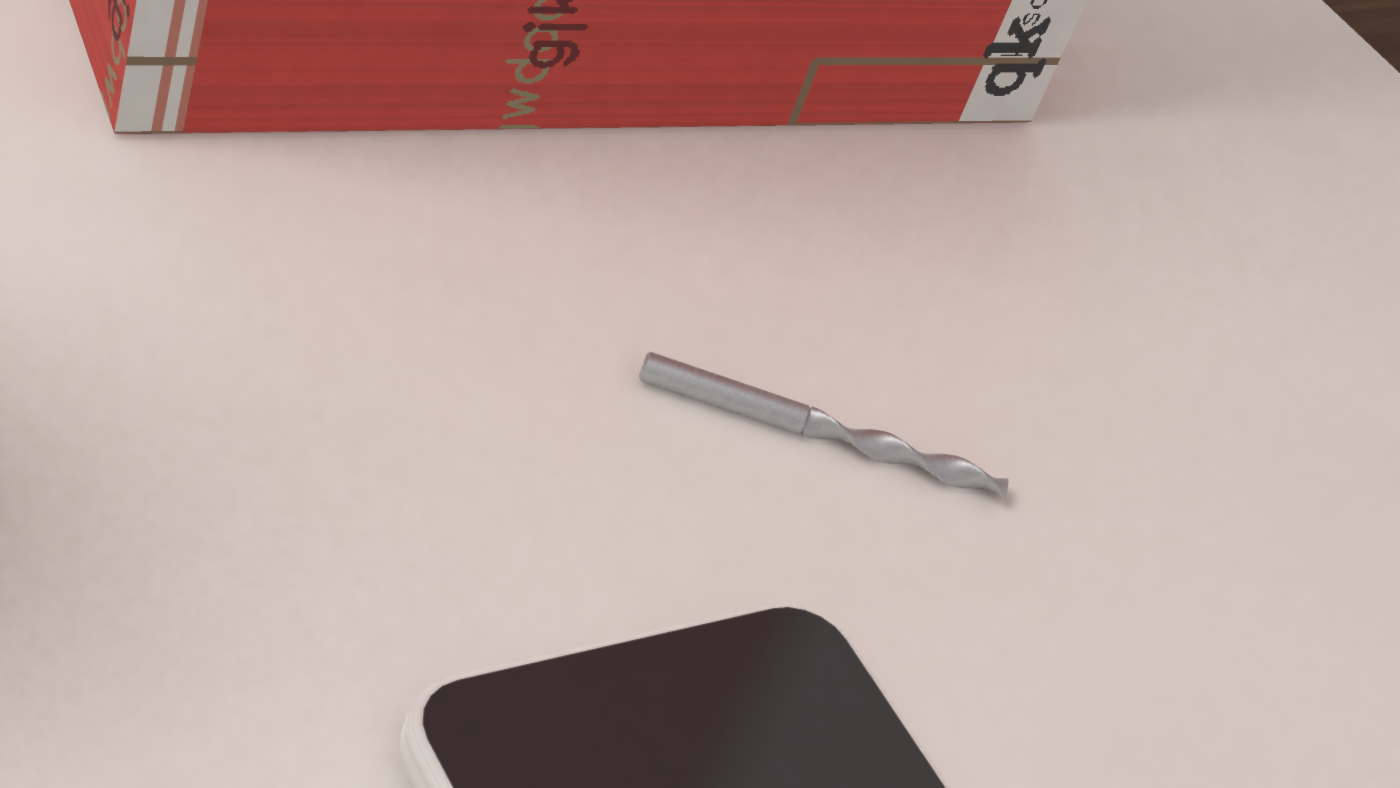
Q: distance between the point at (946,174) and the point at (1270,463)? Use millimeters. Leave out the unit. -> 90
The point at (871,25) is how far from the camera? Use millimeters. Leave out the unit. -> 499
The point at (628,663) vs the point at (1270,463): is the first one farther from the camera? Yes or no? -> no
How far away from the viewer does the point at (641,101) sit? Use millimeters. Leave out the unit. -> 491
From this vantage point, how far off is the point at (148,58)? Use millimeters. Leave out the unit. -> 441
